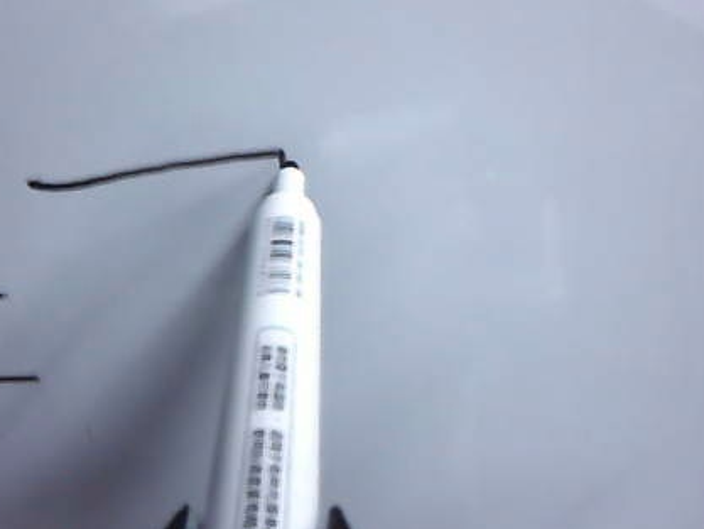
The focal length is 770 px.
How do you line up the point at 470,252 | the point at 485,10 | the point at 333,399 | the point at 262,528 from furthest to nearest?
the point at 333,399
the point at 470,252
the point at 485,10
the point at 262,528

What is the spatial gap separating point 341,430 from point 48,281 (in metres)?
0.093

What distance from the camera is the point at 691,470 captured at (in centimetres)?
19.4

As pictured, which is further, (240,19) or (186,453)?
(186,453)

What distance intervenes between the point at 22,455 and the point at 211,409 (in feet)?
0.235

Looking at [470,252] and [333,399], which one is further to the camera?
[333,399]

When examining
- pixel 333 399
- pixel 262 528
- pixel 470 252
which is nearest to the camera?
pixel 262 528

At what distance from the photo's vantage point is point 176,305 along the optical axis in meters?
0.209

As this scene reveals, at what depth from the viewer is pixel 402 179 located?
0.180m

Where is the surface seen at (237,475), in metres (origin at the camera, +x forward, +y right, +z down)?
(0.102, -0.015, 0.028)

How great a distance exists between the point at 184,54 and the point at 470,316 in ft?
0.307

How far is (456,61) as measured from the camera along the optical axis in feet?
0.548

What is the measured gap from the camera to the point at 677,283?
0.578ft

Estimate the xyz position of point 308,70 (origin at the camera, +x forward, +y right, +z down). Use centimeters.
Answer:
(17.5, -1.0, -4.5)

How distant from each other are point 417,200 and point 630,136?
0.048 meters

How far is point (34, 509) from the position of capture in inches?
10.06

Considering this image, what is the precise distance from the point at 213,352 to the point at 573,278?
0.098 m

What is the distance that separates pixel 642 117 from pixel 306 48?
7.5cm

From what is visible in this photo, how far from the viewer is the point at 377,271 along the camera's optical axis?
0.191m

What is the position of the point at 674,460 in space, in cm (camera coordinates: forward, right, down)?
(19.4, 7.9, 4.8)

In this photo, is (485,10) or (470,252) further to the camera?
(470,252)

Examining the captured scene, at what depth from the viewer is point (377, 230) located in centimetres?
18.7

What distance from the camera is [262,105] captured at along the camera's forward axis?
0.180 metres
